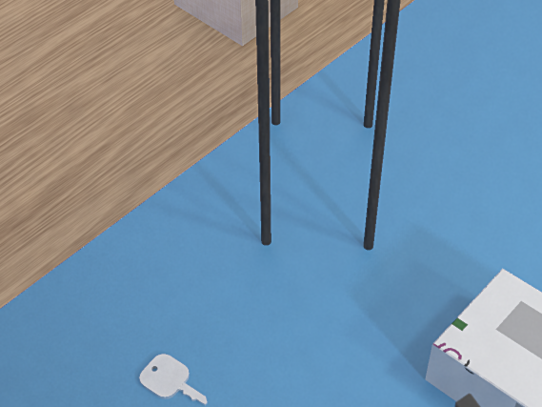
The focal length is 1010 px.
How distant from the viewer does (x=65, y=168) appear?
174.5cm

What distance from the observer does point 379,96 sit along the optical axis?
23.32 inches

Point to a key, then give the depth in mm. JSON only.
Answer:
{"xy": [169, 378], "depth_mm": 630}

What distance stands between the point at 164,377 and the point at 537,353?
0.738 ft

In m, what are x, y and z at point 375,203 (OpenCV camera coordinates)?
(0.068, 0.000, 0.663)

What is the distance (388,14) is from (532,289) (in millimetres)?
198

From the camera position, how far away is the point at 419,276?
0.68 meters

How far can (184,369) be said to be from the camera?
63.4cm

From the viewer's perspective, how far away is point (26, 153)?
176.8 centimetres

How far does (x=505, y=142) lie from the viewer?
76.5 centimetres

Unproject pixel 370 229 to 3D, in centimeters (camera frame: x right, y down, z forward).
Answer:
(6.6, 1.7, 68.2)

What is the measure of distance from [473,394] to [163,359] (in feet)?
0.63

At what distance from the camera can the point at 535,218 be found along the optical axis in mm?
717

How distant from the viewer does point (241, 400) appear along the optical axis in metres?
0.62
